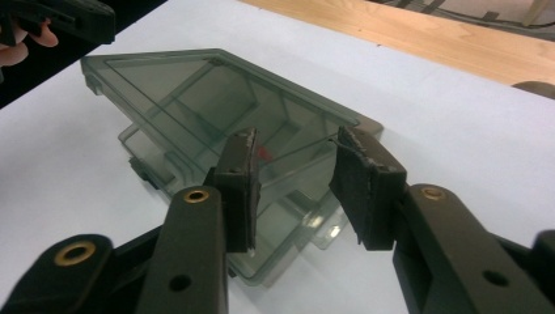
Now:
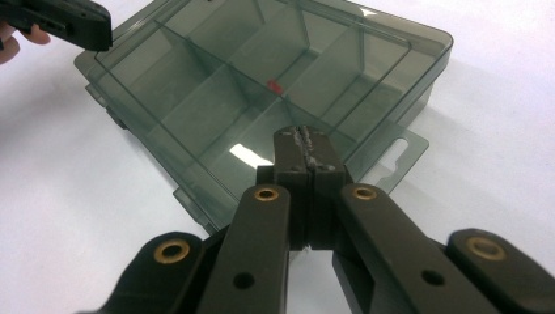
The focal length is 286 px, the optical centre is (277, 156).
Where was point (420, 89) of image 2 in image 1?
hidden
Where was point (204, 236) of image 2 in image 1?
hidden
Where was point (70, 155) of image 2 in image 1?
[94, 198]
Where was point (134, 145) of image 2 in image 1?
[150, 192]
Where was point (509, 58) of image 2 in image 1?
[427, 138]
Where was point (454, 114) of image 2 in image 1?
hidden
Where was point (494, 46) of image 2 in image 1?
[418, 128]
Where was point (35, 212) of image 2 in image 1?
hidden
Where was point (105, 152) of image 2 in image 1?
[125, 197]
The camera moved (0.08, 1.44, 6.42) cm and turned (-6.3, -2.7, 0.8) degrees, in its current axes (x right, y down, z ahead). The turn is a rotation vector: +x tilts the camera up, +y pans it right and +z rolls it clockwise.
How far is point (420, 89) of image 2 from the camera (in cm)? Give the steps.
Match in image 1: hidden, so can't triangulate
Depth by eye ≈ 13.1 cm
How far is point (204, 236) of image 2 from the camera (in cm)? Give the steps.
Match in image 1: hidden, so can't triangulate
Depth by eye ≈ 16.6 cm
